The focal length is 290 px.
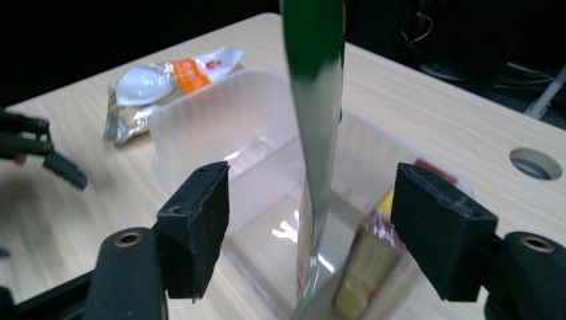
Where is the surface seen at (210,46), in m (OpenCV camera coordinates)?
(-0.132, -0.209, 0.530)

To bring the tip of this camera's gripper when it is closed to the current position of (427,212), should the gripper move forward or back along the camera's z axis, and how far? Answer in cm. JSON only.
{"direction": "back", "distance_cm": 3.3}

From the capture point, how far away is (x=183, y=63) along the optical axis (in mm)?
444

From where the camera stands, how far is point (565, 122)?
4.304ft

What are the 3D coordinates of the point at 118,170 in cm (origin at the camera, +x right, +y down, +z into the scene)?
(-18.8, 1.2, 33.0)

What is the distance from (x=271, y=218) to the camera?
28.0cm

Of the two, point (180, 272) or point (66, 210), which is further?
point (66, 210)

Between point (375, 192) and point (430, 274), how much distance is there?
0.182 m

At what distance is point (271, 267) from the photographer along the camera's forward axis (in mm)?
247

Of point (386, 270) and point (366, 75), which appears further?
point (366, 75)

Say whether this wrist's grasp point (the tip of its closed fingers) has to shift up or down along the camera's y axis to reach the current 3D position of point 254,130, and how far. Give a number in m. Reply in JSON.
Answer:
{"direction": "up", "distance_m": 0.042}

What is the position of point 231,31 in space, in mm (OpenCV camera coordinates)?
(-101, -254, 571)

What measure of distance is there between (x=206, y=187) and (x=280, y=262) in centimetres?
18.9

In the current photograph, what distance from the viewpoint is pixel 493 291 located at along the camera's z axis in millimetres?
64

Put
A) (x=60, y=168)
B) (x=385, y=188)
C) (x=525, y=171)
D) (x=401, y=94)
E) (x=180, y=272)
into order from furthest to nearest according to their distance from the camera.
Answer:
(x=401, y=94) > (x=525, y=171) > (x=60, y=168) > (x=385, y=188) > (x=180, y=272)

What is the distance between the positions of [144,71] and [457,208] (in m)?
0.432

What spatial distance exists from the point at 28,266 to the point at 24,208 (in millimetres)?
74

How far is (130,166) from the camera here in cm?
33.3

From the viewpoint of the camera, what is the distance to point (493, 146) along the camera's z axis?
1.114 ft

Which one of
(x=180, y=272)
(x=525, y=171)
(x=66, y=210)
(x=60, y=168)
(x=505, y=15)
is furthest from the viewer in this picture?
(x=505, y=15)

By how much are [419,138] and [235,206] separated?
0.788 feet

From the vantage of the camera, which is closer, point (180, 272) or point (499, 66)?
point (180, 272)

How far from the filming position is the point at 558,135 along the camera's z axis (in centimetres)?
35.1

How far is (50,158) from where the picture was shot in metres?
0.260

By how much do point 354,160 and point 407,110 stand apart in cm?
17.9

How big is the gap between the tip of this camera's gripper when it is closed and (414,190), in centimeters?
4.1

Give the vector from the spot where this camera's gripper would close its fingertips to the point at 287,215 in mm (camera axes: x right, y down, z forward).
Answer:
(-4, 47, 169)
